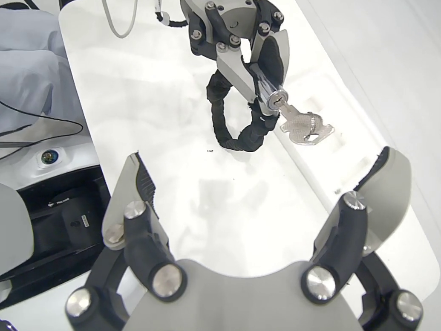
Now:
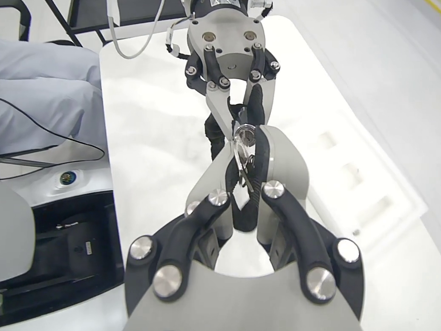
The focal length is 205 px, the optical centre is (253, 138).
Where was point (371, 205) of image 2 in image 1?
[352, 166]
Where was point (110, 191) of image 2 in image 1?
[97, 166]
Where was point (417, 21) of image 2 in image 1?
out of view
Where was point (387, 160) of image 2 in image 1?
[369, 122]
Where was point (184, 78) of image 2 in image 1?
[158, 42]
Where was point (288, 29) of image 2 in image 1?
out of view
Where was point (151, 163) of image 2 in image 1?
[136, 138]
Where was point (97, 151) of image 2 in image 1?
[75, 125]
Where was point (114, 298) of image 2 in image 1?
hidden
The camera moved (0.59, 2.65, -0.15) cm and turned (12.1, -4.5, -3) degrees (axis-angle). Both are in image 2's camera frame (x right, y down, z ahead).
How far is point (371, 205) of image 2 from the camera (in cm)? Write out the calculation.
Same point in image 1: (352, 166)
Lens distortion: too large to triangulate
Depth by eye ≈ 41.5 cm
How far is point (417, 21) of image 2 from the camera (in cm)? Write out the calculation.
Same point in image 1: out of view, so can't triangulate
Depth by eye ≈ 196.6 cm
